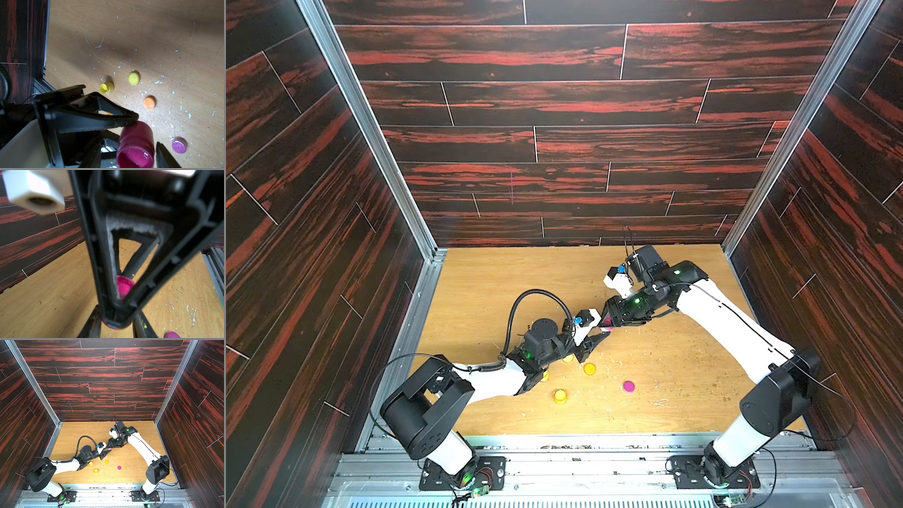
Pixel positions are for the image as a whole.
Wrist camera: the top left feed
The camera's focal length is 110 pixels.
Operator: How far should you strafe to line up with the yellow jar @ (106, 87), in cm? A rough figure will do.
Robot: 6 cm to the left.
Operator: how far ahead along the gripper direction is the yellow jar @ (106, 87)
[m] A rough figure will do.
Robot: 0.23 m.
